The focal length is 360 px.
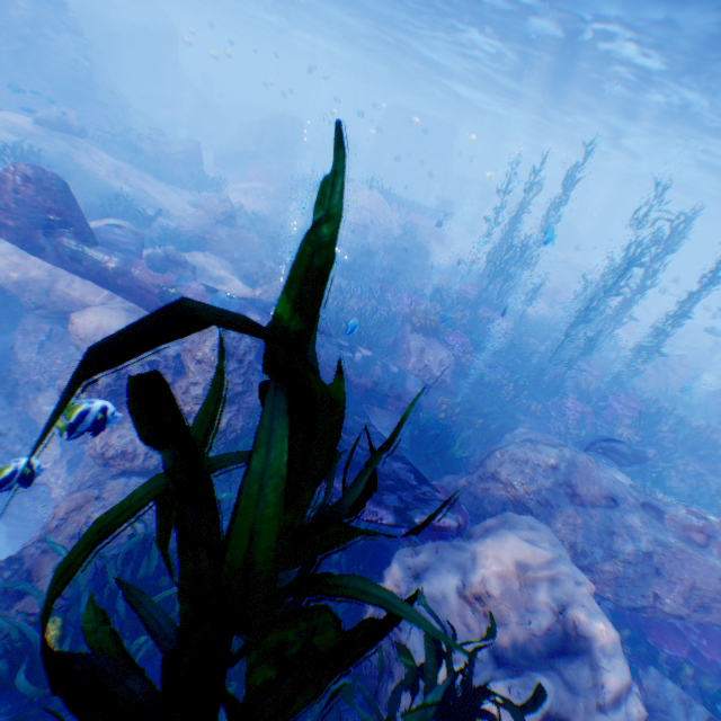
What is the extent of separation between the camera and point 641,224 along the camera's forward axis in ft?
48.1

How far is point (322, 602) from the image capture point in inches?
225

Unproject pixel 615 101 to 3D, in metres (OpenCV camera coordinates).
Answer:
(15.33, -15.53, 21.66)

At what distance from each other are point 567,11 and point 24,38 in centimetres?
2520

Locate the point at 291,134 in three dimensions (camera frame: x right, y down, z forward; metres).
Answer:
(-6.31, -20.56, 32.81)

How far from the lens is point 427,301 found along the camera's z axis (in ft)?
53.7

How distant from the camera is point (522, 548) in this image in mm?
5543

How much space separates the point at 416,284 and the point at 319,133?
37.8 m

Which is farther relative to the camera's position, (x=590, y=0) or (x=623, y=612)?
(x=590, y=0)

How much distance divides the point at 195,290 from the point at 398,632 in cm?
795

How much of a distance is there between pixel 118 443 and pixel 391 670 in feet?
19.3

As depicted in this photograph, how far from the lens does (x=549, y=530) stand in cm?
593

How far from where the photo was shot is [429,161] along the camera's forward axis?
147 feet

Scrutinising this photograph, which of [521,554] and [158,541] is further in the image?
[521,554]

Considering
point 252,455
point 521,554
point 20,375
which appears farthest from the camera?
point 20,375

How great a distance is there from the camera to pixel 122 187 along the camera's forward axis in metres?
14.9

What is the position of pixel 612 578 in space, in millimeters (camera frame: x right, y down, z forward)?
(4777, 4136, 6840)

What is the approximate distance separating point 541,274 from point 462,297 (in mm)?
18195

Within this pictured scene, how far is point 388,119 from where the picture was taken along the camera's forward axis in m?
45.4

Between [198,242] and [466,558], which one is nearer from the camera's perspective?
[466,558]

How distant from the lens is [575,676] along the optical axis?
4.49 meters

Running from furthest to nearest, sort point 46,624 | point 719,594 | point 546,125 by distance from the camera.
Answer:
point 546,125 > point 719,594 > point 46,624

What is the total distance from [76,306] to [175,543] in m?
7.55
